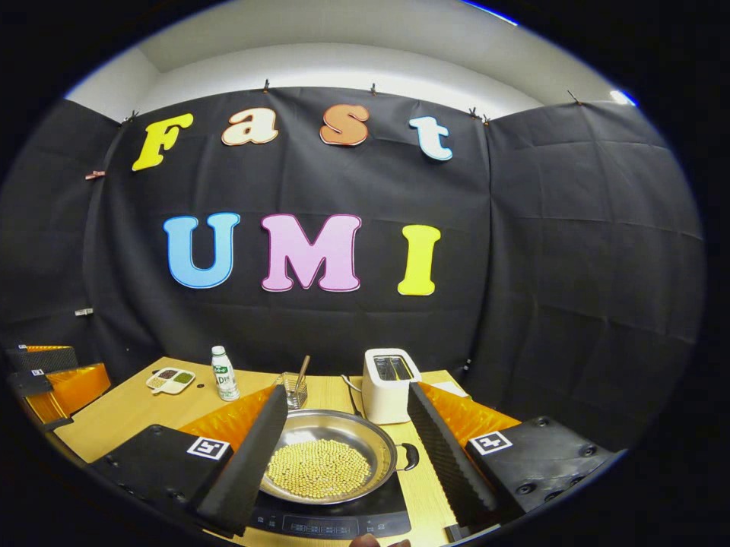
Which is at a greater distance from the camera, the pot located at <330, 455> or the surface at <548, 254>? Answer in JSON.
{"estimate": "surface at <548, 254>"}
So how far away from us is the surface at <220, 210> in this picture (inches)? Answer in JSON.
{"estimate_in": 32.9}
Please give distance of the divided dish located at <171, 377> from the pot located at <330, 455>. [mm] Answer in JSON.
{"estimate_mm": 646}
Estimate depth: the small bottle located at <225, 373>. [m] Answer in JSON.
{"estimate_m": 0.567}
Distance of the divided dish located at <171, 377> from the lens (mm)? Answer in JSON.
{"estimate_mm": 582}
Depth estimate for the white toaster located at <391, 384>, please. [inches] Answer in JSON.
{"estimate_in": 20.4}
